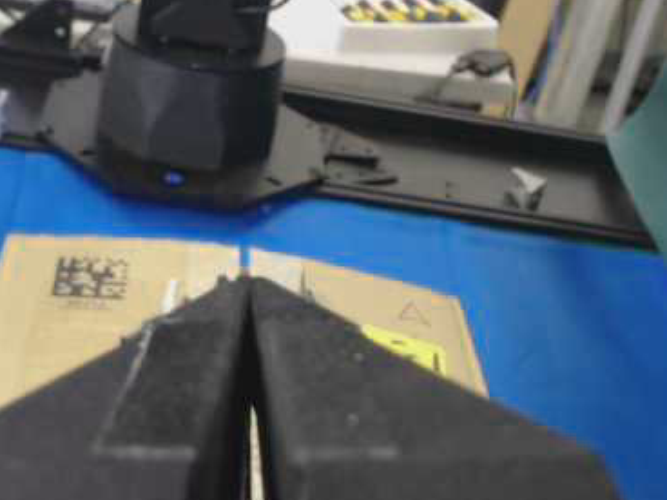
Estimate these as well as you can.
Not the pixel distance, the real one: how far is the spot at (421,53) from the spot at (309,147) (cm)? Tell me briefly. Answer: Approximately 41.7 cm.
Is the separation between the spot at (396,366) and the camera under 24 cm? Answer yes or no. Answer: yes
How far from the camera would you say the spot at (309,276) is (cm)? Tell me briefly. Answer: 53.4 cm.
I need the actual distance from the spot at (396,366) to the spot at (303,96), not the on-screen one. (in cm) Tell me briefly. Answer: That's roughly 89.5 cm.
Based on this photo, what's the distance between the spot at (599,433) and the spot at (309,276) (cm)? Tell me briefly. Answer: Straight line: 23.9 cm.
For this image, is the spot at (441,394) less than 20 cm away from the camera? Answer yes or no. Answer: yes
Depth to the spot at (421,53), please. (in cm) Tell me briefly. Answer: That's 127.6 cm.
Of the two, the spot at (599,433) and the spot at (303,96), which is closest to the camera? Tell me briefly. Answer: The closer one is the spot at (599,433).
